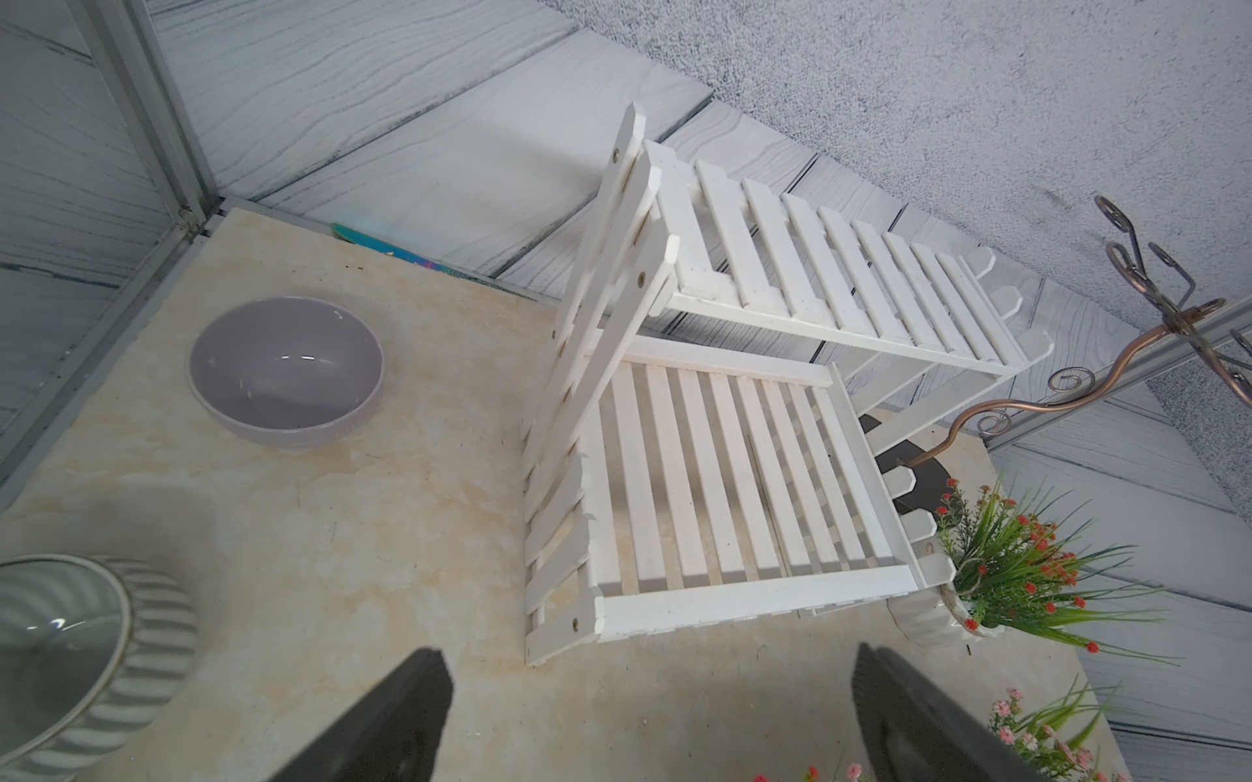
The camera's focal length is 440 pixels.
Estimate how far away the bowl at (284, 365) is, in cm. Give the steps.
True size ≈ 11.6 cm
Edge pixels: (279, 446), (291, 296)
Apparent size = √((291 − 279)² + (446 − 296)²) = 150 px
Depth = focal length × true size ÷ apparent size = 440 × 11.6 ÷ 150 = 34.0 cm
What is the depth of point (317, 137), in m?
0.392
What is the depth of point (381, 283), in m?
0.445
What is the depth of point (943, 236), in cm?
49.9
